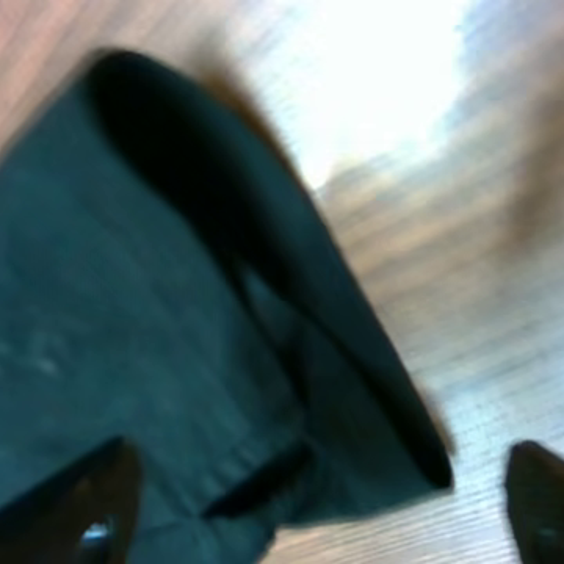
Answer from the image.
- gap fingertips the black garment seen at 140,307: 0.090 m
